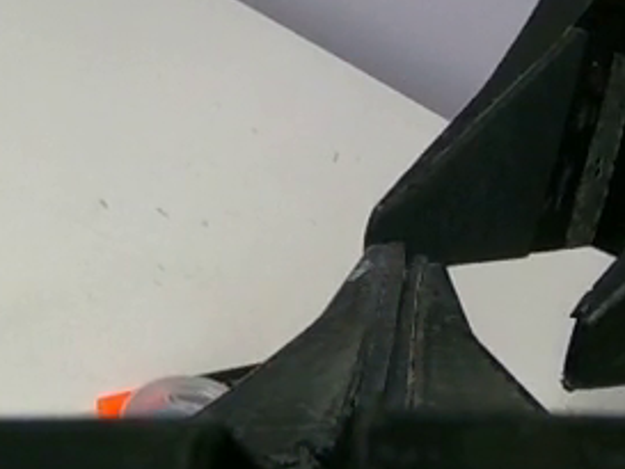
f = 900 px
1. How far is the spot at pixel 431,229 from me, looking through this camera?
7.1 in or so.
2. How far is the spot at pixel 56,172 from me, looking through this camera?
24.3 in or so.
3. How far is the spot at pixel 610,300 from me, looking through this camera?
5.4 in or so.
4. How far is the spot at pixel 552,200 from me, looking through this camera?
7.8 in or so.
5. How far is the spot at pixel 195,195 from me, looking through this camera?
24.6 in or so.
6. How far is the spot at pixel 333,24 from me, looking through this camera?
33.2 in or so.
